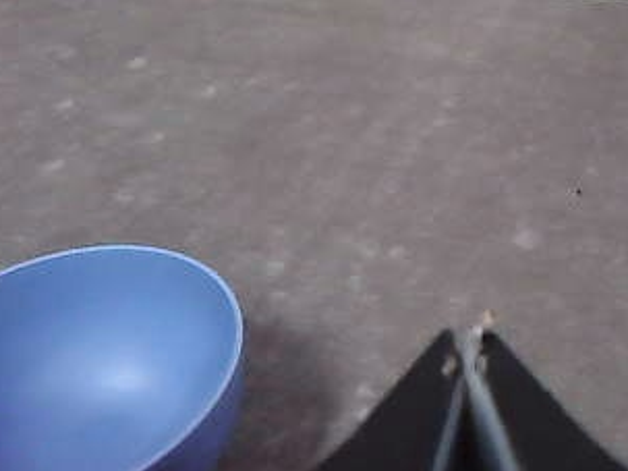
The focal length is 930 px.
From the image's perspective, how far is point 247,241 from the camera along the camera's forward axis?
56.0cm

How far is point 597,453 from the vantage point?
93mm

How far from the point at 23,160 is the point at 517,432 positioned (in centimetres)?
60.0

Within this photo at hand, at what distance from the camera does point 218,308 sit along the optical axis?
1.402 feet

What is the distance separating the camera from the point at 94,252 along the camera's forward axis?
45.2 centimetres

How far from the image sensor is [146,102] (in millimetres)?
700

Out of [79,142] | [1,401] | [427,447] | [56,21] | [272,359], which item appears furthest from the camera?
[56,21]

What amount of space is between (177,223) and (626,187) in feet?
0.902

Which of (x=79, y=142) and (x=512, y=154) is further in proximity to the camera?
(x=79, y=142)

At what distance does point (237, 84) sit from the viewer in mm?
709

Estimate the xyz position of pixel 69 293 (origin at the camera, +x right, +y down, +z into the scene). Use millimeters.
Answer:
(-110, 26, 458)

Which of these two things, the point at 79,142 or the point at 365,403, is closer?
the point at 365,403

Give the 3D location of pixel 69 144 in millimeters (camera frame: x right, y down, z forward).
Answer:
(-163, -63, 666)

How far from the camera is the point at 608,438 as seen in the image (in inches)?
16.40

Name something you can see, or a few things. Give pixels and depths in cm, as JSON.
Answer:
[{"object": "blue bowl", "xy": [54, 386], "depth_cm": 46.0}]

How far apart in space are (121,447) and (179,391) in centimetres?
3.3

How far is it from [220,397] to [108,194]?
0.888ft

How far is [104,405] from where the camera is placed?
0.458 metres
